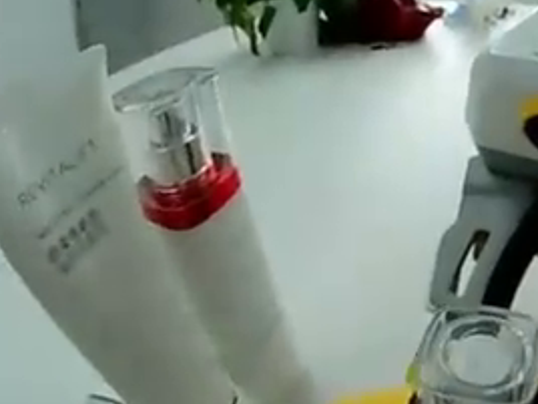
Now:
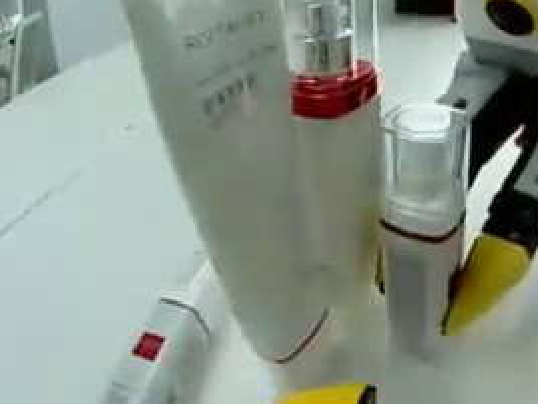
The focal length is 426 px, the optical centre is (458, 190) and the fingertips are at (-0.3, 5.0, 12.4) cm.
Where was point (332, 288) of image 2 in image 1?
[235, 376]
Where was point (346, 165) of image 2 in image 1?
[222, 263]
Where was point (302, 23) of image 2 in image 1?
[153, 130]
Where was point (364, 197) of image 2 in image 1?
[249, 288]
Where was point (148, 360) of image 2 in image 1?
out of view
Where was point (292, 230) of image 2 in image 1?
[177, 336]
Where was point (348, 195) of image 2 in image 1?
[231, 290]
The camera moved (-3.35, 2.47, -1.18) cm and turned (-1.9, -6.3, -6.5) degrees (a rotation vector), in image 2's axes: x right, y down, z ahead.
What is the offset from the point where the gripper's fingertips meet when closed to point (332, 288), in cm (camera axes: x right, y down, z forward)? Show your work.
Match in image 1: (235, 376)
Lens distortion: too large to triangulate
Depth ≈ 19.2 cm
Right of the camera ≈ -6.0 cm
Down from the camera ≈ 4.6 cm
From the fingertips = (right, down, depth) - fingertips = (-6.0, 4.6, 19.2) - (-0.3, 5.0, 12.4) = (-5.7, -0.4, 6.8) cm
If I closed now, would that point be between the fingertips? no
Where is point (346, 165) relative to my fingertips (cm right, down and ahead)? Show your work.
Match in image 1: (222, 263)
Lens distortion: too large to triangulate
Depth ≈ 16.4 cm
Right of the camera = (x - centre x) * depth / focal length = (346 - 458) * 16.4 / 426 = -4.3 cm
Down from the camera = (y - centre y) * depth / focal length = (165 - 190) * 16.4 / 426 = -1.0 cm
From the fingertips = (right, down, depth) - fingertips = (-4.3, -1.0, 16.4) - (-0.3, 5.0, 12.4) = (-4.0, -6.0, 4.0) cm
If I closed now, would that point be between the fingertips? no
